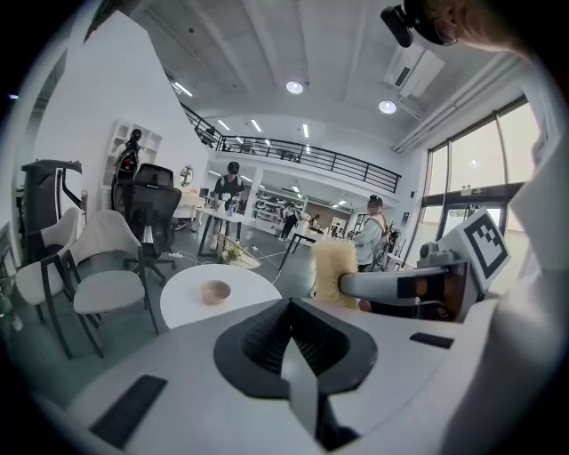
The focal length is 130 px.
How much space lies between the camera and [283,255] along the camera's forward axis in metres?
3.179

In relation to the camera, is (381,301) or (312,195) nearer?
(381,301)

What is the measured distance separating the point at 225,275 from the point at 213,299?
20.9cm

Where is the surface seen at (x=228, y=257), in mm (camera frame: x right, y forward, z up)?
(-526, 1168, -257)

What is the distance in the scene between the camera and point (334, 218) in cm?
529.0

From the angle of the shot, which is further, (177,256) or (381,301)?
(177,256)

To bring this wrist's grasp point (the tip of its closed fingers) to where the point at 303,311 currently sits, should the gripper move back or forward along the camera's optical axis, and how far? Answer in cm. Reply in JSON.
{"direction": "back", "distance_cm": 2.0}

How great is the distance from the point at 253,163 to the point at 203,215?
8.873 ft

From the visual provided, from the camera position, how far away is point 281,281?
81.30 inches

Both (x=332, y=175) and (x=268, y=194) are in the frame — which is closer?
(x=332, y=175)

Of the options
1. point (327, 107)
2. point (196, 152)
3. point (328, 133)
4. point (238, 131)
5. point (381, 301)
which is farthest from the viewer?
point (238, 131)

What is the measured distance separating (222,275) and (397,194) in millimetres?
5725

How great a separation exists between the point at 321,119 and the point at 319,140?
802mm

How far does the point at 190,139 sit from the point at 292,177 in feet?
11.344

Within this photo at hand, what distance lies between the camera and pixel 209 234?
278.8cm

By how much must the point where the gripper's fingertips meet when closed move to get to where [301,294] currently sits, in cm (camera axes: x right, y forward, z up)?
(22.4, 175.0, -91.0)

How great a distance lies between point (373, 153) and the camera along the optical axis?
4.107 m

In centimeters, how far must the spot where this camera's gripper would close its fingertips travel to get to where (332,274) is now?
5.4

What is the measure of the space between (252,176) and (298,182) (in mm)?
2009

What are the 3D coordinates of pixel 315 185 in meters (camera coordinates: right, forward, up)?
(1.093, 4.845, 1.664)

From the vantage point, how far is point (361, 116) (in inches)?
138.07

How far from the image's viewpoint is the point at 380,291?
10.1 cm

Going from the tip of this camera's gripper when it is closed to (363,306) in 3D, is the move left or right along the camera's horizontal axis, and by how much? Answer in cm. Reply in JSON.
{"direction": "right", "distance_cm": 8.1}

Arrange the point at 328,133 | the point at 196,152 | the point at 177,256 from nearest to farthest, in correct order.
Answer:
the point at 177,256
the point at 196,152
the point at 328,133

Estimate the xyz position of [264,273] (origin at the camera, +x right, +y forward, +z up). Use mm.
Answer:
(-354, 2127, -721)

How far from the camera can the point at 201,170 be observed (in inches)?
130.27

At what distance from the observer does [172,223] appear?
1.234 metres
